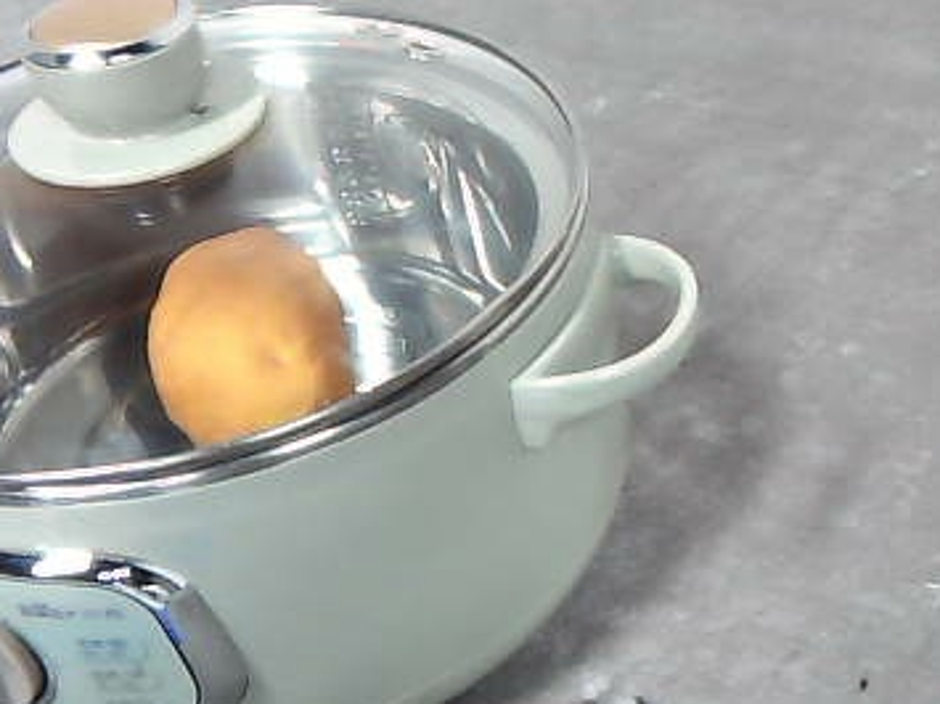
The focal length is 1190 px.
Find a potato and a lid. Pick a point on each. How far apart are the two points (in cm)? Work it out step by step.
Potato: at (252, 334), depth ≈ 36.4 cm
Lid: at (411, 165), depth ≈ 42.0 cm
Gap across the image ≈ 7.8 cm
Depth gap = 42.0 − 36.4 = 5.6 cm
Distance = √(gap across the image² + depth gap²) = √(7.8² + 5.6²) = 9.6 cm
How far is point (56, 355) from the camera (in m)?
0.418
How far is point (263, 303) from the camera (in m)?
0.369
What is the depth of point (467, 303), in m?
0.430
